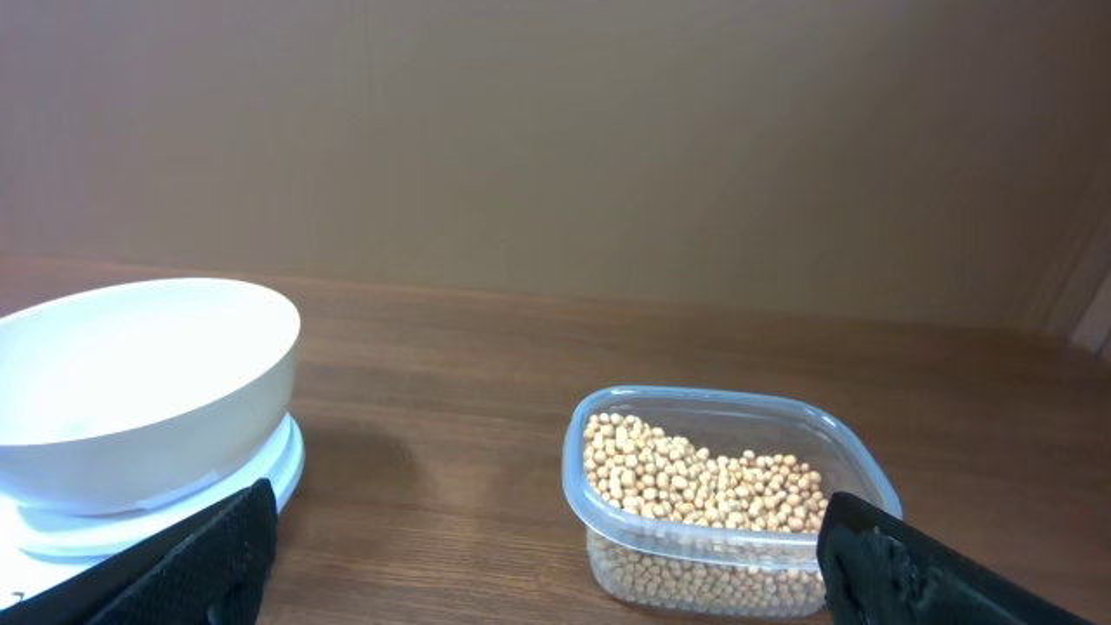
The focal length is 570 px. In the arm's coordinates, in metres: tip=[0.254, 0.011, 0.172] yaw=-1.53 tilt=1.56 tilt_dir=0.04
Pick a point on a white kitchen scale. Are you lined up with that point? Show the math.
White kitchen scale: at (56, 544)
Spot straight below the gripper: below the picture
Error right in the picture ~ -0.222 m
Error up in the picture ~ 0.115 m
Picture right, in the arm's axes = (cos(yaw), sin(yaw)) = (cos(-1.53), sin(-1.53)) = (0.041, -0.999)
Picture up, in the arm's axes = (-sin(yaw), cos(yaw)) = (0.999, 0.041)
Move = error right * picture right + error up * picture up = -0.222 * (0.041, -0.999) + 0.115 * (0.999, 0.041) = (0.106, 0.226) m
Goal = tip + move = (0.254, 0.011) + (0.106, 0.226) = (0.360, 0.237) m
Distance to move = sqrt(0.106**2 + 0.226**2) = 0.250 m
Lined up (within 0.02 m)? 0.250 >= 0.02, so no
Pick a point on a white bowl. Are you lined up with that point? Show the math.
White bowl: at (148, 363)
Spot straight below the gripper: below the picture
Error right in the picture ~ -0.256 m
Error up in the picture ~ 0.240 m
Picture right, in the arm's axes = (cos(yaw), sin(yaw)) = (cos(-1.53), sin(-1.53)) = (0.041, -0.999)
Picture up, in the arm's axes = (-sin(yaw), cos(yaw)) = (0.999, 0.041)
Move = error right * picture right + error up * picture up = -0.256 * (0.041, -0.999) + 0.240 * (0.999, 0.041) = (0.229, 0.266) m
Goal = tip + move = (0.254, 0.011) + (0.229, 0.266) = (0.483, 0.277) m
Distance to move = sqrt(0.229**2 + 0.266**2) = 0.351 m
Lined up (within 0.02 m)? 0.351 >= 0.02, so no
